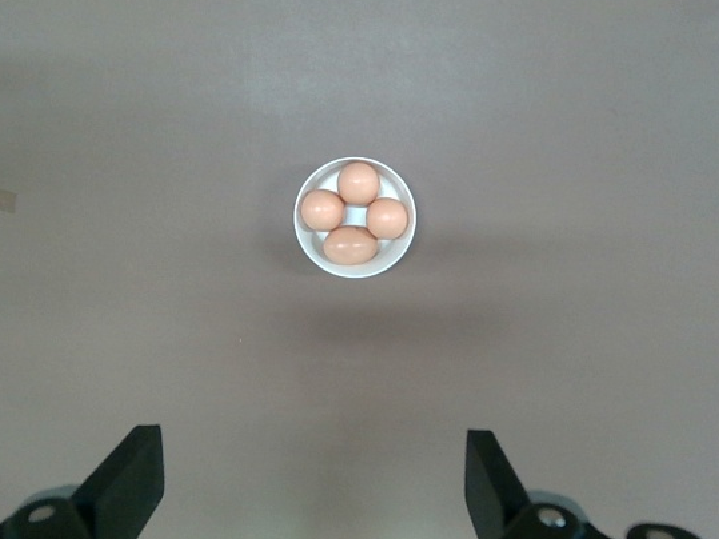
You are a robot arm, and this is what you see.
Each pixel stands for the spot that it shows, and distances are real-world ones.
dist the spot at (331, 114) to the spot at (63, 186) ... 30.3 cm
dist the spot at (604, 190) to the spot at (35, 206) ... 61.4 cm
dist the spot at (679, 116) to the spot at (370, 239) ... 33.7 cm
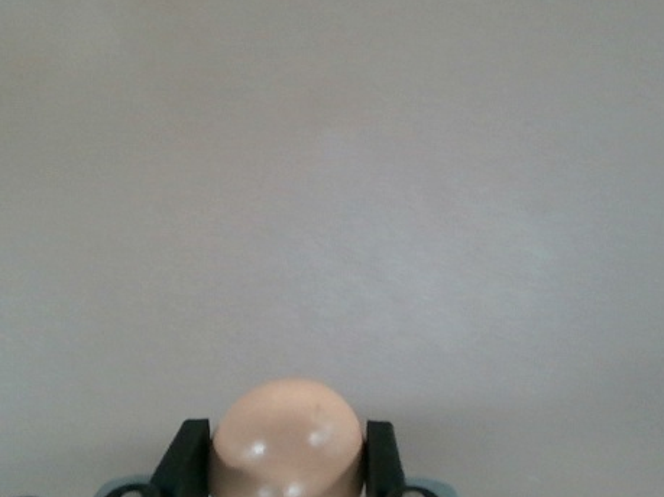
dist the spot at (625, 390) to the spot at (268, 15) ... 32.9 cm
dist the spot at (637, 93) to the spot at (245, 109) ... 25.3 cm
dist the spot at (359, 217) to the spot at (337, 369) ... 9.4 cm
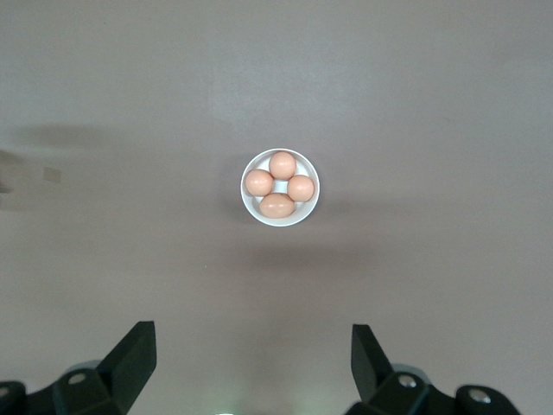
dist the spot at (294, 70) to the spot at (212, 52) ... 12.9 cm
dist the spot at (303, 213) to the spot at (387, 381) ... 41.7 cm
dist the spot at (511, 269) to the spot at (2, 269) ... 90.3 cm
